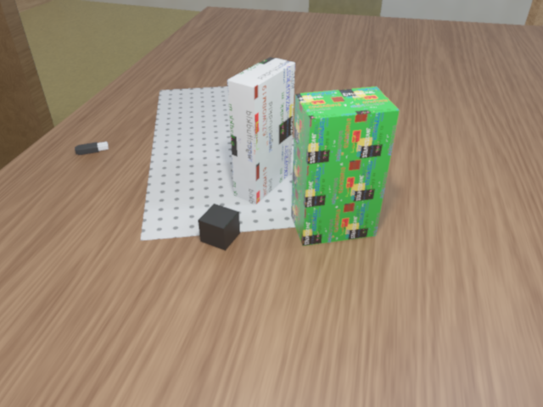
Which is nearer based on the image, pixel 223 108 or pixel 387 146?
pixel 387 146

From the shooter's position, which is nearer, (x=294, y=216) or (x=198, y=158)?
(x=294, y=216)

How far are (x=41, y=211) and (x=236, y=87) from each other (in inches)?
12.55

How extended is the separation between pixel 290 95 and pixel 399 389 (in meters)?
0.379

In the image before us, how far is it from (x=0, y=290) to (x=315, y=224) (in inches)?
14.40

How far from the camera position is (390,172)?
0.704 metres

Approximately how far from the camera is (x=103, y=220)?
61.2 cm

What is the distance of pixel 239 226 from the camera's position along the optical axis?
583 millimetres

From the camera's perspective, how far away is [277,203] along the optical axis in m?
0.642

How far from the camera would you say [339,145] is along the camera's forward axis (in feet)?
1.617

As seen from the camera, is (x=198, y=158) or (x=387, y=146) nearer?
(x=387, y=146)

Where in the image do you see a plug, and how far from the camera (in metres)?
(90,147), 0.739 metres

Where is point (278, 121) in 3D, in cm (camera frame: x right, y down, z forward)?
(1.0, -10.8, 61.2)

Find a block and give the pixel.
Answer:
(219, 226)

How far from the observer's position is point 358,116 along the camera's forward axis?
0.476 metres

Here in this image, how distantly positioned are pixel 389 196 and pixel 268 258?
211mm

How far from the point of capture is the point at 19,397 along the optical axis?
1.352 feet

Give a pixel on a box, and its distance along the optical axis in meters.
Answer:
(340,163), 0.507 meters

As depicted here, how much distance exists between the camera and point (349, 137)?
48.9 centimetres

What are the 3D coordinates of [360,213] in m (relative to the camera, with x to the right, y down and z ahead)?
(0.107, 0.012, 0.558)
